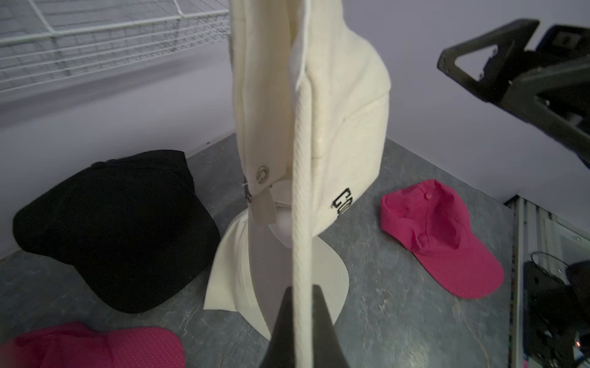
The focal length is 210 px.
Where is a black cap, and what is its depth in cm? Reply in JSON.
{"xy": [118, 229], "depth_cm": 28.7}
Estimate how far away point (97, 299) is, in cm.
31.0
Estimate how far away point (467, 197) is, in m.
0.56
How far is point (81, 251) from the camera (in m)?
0.28
